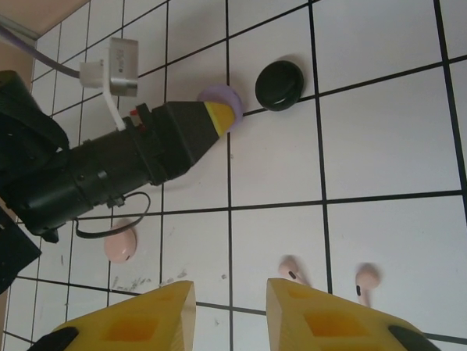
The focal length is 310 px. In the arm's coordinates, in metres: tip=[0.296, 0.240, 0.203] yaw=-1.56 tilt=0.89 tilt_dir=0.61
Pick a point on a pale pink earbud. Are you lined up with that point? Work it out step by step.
Pale pink earbud: pixel (368, 275)
Going straight down, the gripper lands at: (366, 267)
Error right in the image: about 0.001 m
Error up in the image: about -0.006 m
Image right, in the arm's axes = (cos(yaw), sin(yaw)) = (cos(-1.56), sin(-1.56)) = (0.011, -1.000)
Image up, in the arm's axes = (-sin(yaw), cos(yaw)) = (1.000, 0.011)
Move = error right * image right + error up * image up = 0.001 * (0.011, -1.000) + (-0.006) * (1.000, 0.011) = (-0.006, -0.001) m
Goal = tip + move = (0.296, 0.240) + (-0.006, -0.001) = (0.290, 0.239) m
Length of the move = sqrt((-0.006)^2 + (-0.001)^2) = 0.006 m
Lined up (within 0.02 m)? 0.006 < 0.02, so yes
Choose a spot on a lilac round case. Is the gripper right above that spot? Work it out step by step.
Lilac round case: pixel (221, 94)
Going straight down, the gripper lands at: (366, 267)
Error right in the image: about -0.119 m
Error up in the image: about 0.179 m
Image right, in the arm's axes = (cos(yaw), sin(yaw)) = (cos(-1.56), sin(-1.56)) = (0.011, -1.000)
Image up, in the arm's axes = (-sin(yaw), cos(yaw)) = (1.000, 0.011)
Move = error right * image right + error up * image up = -0.119 * (0.011, -1.000) + 0.179 * (1.000, 0.011) = (0.178, 0.121) m
Goal = tip + move = (0.296, 0.240) + (0.178, 0.121) = (0.474, 0.361) m
Length of the move = sqrt(0.178^2 + 0.121^2) = 0.215 m
Lined up (within 0.02 m)? 0.215 >= 0.02, so no
